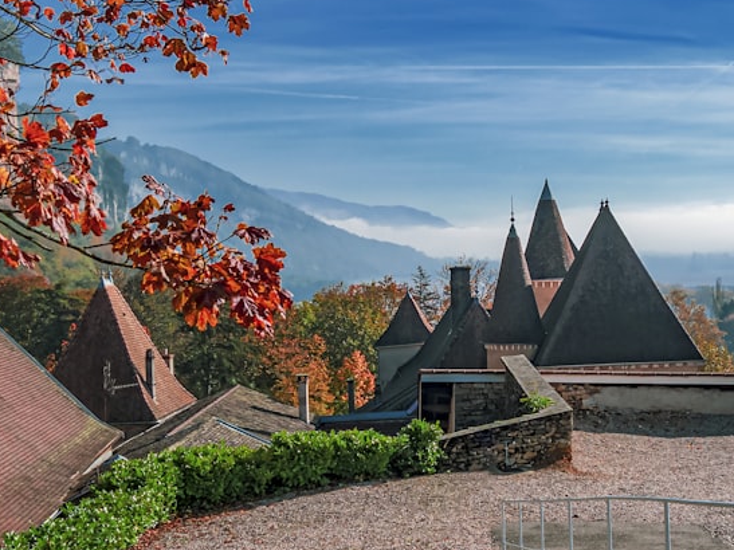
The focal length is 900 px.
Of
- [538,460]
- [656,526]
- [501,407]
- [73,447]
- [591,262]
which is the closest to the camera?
[656,526]

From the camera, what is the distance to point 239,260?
5.44m

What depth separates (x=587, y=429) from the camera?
17814 mm

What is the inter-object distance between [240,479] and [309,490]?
111cm

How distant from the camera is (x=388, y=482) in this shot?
14557 millimetres

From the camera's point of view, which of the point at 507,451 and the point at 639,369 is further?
the point at 639,369

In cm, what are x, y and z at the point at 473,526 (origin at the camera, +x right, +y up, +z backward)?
(140, -332, -1164)

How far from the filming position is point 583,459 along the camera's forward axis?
49.9 ft

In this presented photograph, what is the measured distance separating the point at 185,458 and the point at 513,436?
5.32 metres

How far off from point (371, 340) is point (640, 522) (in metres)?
56.0

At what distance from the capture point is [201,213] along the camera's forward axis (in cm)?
561

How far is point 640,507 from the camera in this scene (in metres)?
12.3

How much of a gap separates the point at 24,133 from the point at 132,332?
1273 inches

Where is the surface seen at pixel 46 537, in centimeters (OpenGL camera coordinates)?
(-370, -305, -1062)

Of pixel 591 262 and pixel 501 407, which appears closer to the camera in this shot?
pixel 501 407

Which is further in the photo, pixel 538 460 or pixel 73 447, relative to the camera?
pixel 73 447

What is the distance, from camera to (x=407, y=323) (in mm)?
49814

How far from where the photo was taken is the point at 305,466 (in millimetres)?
14724

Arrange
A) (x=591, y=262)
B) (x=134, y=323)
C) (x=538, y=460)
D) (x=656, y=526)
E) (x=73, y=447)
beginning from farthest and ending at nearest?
(x=134, y=323), (x=591, y=262), (x=73, y=447), (x=538, y=460), (x=656, y=526)

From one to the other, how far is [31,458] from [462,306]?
19.3 m

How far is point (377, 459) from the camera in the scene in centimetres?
1477

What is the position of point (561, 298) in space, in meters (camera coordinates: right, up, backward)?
(6.10, -0.74, -27.75)

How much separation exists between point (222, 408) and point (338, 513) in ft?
71.2
